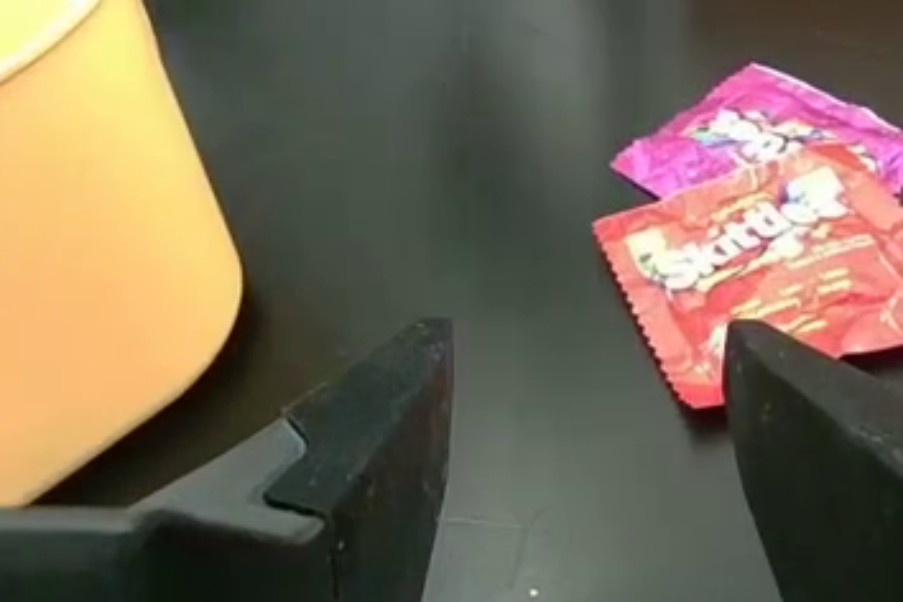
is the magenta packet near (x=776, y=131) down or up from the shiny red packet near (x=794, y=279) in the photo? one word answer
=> up
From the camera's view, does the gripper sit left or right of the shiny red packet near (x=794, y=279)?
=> left
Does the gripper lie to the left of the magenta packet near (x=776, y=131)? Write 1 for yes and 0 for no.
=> 1
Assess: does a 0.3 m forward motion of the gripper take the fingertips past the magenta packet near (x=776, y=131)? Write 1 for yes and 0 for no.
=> 1
